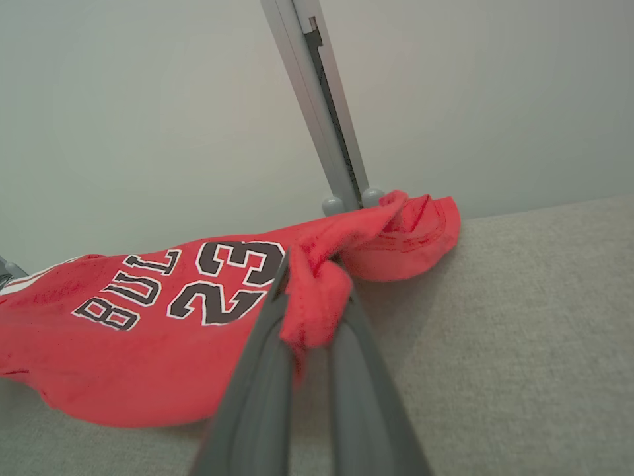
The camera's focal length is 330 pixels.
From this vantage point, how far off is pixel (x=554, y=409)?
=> 13.5 centimeters
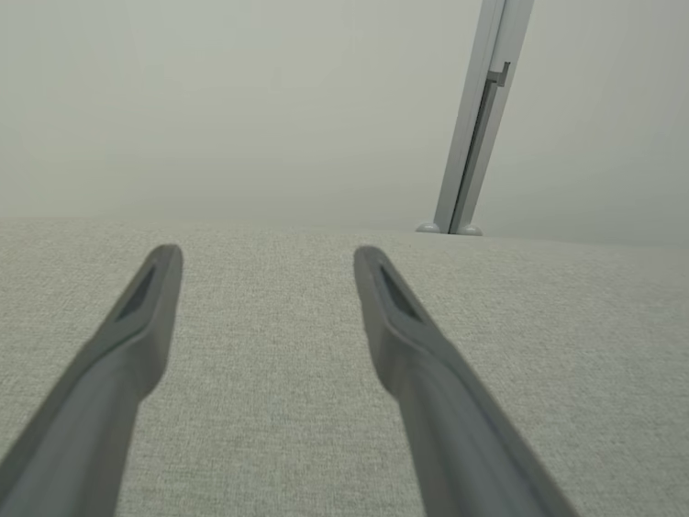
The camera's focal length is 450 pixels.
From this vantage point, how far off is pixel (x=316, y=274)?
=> 37.3 centimeters
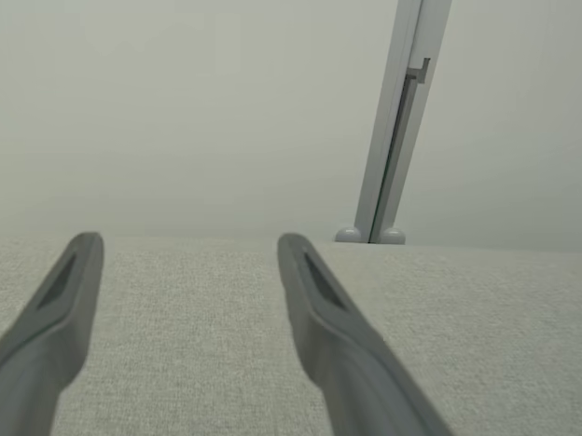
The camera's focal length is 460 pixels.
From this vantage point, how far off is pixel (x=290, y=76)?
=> 66.0 centimeters
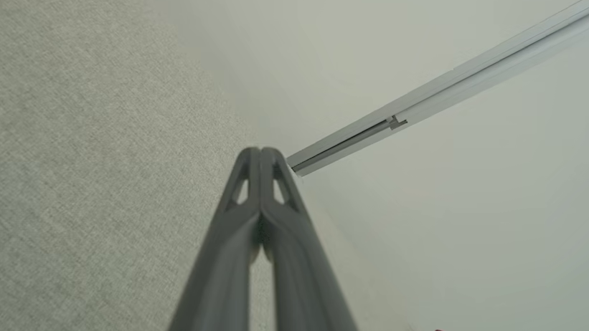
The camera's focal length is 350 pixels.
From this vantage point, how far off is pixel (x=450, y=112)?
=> 73.2 centimeters
